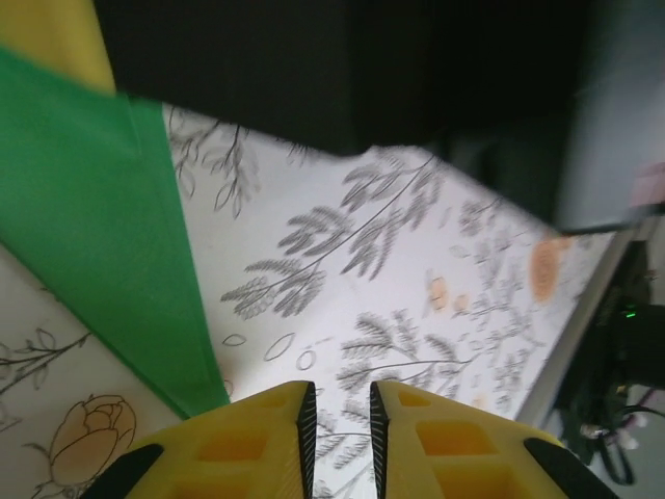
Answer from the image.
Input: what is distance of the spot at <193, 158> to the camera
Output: about 99 millimetres
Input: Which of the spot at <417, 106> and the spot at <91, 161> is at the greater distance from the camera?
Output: the spot at <91, 161>
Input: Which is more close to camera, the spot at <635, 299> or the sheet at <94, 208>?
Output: the sheet at <94, 208>
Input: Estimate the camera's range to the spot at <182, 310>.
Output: about 99 millimetres
